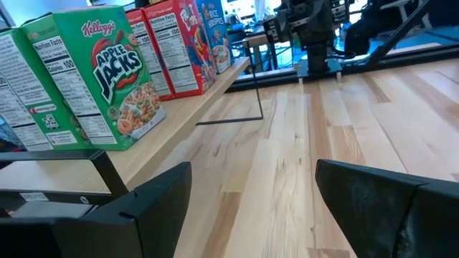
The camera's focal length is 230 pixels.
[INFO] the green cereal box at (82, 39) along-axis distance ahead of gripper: 10 cm.
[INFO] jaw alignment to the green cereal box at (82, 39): 13 cm left, 6 cm up.
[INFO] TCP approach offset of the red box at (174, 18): 20 cm.
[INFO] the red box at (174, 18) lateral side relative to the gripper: Left.
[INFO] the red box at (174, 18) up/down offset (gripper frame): 9 cm up.
